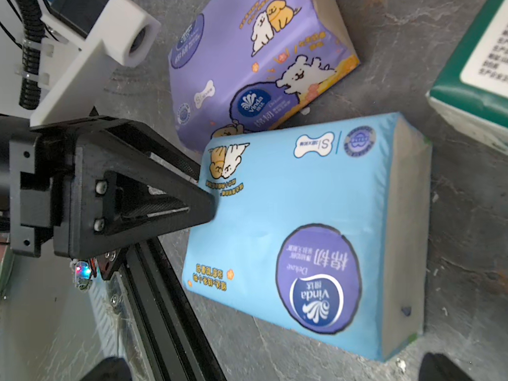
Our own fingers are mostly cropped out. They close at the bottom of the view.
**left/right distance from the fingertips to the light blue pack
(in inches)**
0.6 inches right

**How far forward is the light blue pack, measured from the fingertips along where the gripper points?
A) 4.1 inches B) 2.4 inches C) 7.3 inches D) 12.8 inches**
B

